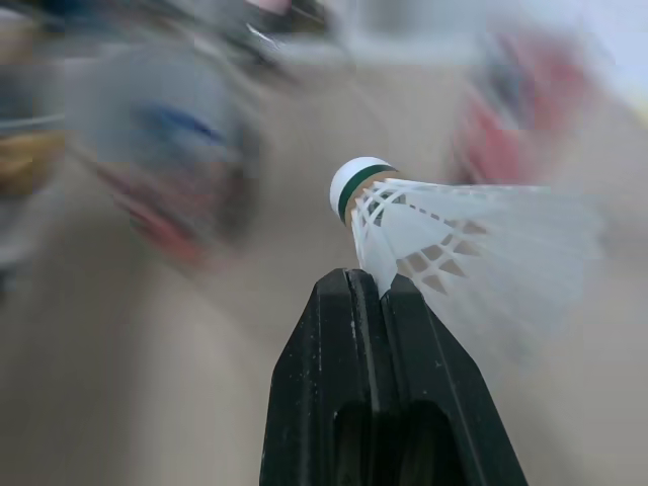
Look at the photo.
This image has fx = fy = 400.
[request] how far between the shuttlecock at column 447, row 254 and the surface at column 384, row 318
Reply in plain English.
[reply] roughly 57 millimetres
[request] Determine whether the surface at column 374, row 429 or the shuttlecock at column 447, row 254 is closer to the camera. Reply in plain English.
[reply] The surface at column 374, row 429, it seems.
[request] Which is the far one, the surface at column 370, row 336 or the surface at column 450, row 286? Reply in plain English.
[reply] The surface at column 450, row 286, by depth.
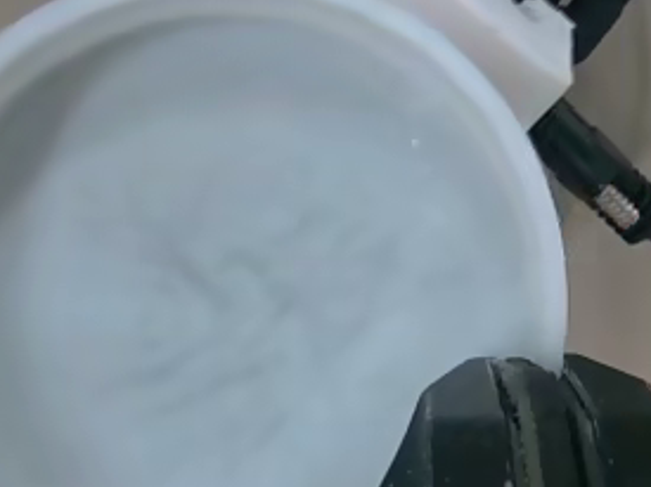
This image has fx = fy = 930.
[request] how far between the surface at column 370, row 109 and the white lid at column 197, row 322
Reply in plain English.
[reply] roughly 33 millimetres
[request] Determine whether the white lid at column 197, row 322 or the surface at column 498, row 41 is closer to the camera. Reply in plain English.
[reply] The white lid at column 197, row 322, it seems.
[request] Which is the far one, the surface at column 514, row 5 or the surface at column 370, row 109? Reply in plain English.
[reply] The surface at column 514, row 5, by depth.
